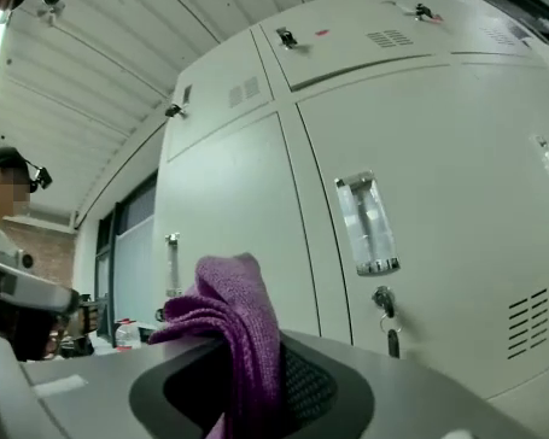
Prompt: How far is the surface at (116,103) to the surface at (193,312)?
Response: 281.8 centimetres

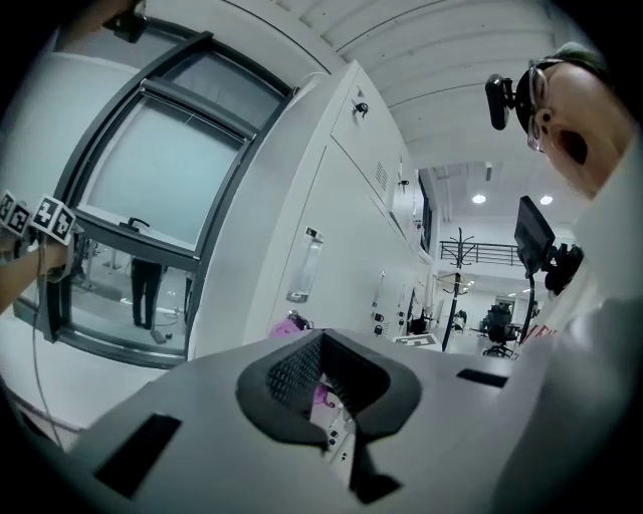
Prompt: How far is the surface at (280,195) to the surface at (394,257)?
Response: 44.8 centimetres

